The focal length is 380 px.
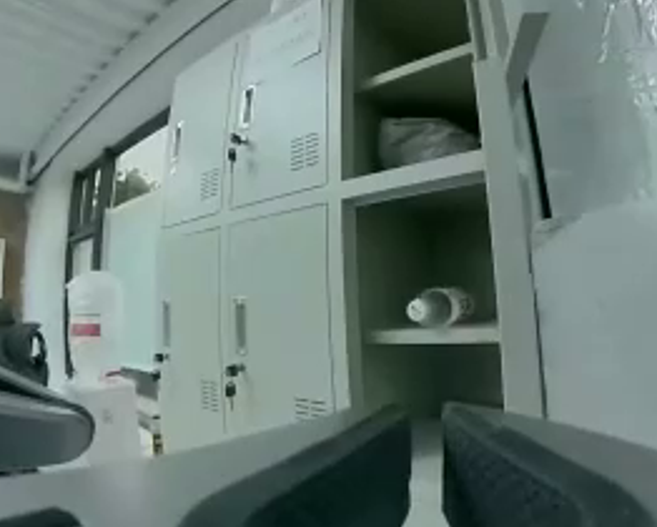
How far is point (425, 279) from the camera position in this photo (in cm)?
83.9

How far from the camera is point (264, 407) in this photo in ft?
2.29

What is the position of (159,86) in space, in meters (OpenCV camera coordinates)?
(-1.136, -1.094, 2.292)

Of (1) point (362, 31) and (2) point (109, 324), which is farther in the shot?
(2) point (109, 324)

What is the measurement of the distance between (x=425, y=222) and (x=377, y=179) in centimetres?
34.2

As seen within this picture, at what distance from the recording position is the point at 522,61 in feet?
0.84

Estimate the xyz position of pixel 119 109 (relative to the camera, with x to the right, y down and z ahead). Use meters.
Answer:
(-1.614, -1.093, 2.657)

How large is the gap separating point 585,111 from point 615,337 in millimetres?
323

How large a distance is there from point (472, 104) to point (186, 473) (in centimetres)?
75.5

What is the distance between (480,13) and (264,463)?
602 millimetres

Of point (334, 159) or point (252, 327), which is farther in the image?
point (252, 327)

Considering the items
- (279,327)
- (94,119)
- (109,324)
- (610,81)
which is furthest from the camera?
(94,119)

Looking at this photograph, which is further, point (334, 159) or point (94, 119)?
point (94, 119)

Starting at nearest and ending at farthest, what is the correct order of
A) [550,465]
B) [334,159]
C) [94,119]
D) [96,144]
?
[550,465] → [334,159] → [94,119] → [96,144]

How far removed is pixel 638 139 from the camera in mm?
371

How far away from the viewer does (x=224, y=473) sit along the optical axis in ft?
0.23

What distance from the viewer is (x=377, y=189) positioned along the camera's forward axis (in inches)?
21.91

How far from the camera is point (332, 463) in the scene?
78 millimetres

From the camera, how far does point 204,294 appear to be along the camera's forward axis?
2.734 ft

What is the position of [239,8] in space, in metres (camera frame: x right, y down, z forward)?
(-0.512, -1.265, 1.714)

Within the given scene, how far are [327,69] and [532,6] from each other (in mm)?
500

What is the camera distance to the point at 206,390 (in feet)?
2.69

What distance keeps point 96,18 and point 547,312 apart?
112.37 inches
